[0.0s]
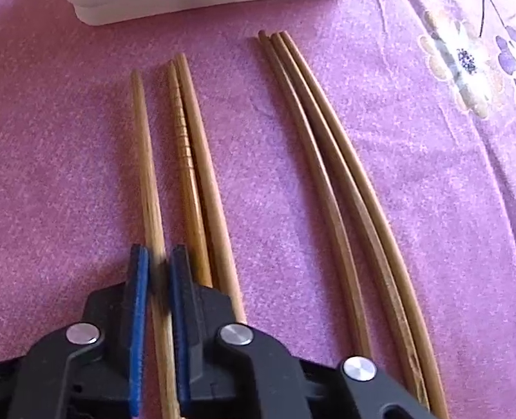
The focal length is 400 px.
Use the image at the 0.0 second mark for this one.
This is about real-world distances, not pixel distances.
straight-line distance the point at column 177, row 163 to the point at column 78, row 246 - 4.5 cm
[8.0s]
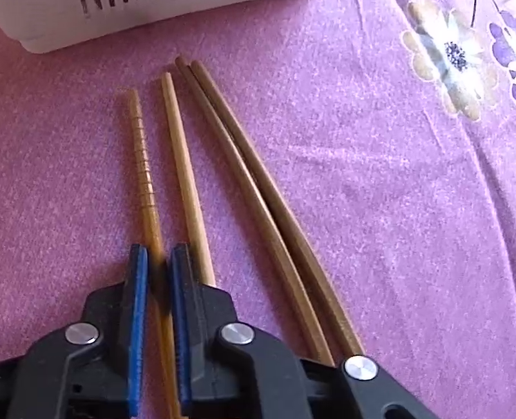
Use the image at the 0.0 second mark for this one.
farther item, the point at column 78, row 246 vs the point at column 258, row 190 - The point at column 258, row 190
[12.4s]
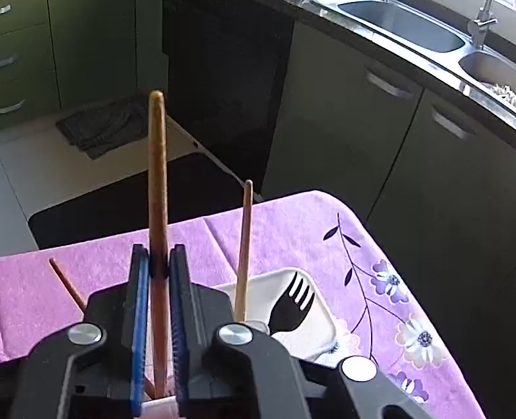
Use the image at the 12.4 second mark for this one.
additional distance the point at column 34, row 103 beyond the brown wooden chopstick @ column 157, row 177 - 136.4 cm
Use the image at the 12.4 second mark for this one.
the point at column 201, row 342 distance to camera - 8.5 cm
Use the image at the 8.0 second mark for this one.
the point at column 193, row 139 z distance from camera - 13.4 cm
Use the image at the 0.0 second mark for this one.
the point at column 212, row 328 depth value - 8.8 cm
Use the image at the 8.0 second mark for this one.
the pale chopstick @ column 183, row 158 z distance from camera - 13.0 cm
